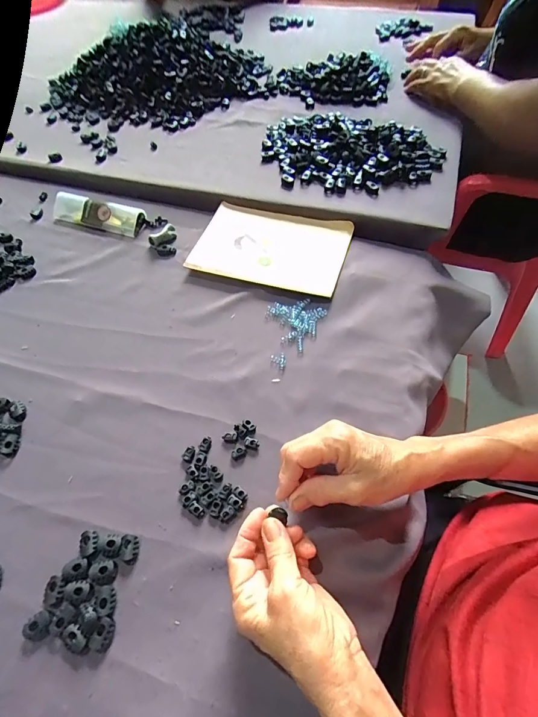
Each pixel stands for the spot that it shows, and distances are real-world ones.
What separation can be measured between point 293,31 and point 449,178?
31.14 inches

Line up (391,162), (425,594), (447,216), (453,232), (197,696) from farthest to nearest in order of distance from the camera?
(453,232) > (391,162) > (447,216) > (425,594) > (197,696)

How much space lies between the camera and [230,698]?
268mm

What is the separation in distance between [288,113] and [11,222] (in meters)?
0.527

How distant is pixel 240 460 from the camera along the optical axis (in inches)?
14.55

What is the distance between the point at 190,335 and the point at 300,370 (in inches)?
5.82

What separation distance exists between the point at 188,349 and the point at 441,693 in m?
0.393

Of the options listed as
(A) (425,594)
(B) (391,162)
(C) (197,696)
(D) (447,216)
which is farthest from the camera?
(B) (391,162)

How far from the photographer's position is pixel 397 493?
0.932 ft

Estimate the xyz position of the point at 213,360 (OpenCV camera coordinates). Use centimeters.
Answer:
(-6.6, 0.3, 43.7)

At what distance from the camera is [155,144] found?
2.234 ft

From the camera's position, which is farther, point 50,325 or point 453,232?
point 453,232

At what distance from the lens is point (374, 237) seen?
0.536 m

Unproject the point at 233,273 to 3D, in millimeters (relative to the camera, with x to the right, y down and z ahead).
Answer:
(-49, -116, 501)

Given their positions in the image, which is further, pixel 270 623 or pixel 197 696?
pixel 197 696

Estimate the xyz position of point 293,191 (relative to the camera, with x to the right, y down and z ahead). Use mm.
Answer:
(38, -259, 566)

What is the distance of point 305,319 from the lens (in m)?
0.455

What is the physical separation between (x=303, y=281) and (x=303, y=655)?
0.396 metres

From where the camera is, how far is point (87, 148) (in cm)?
68.2

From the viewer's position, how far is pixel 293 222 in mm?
545

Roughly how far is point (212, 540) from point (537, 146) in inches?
28.90

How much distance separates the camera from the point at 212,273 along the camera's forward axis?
1.641 feet
